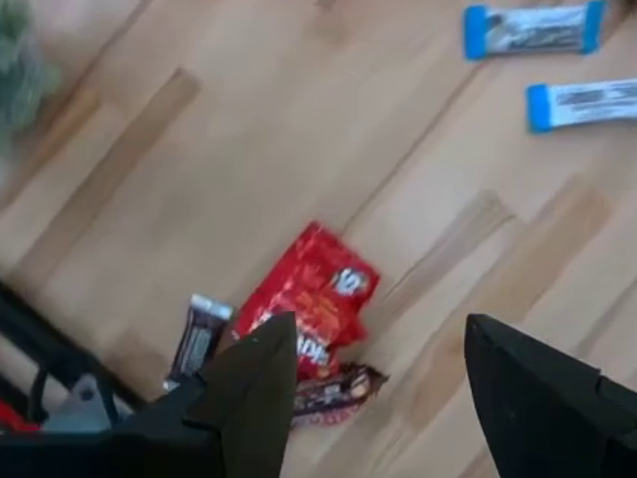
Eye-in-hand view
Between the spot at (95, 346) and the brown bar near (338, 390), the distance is 182 mm.
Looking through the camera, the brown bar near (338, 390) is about 329 mm away.
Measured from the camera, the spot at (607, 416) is 61 mm away.
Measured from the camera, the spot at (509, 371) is 82 mm away.
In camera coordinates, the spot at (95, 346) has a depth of 359 mm.
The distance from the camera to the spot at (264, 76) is 348 mm.
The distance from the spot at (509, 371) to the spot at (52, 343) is 347 mm.
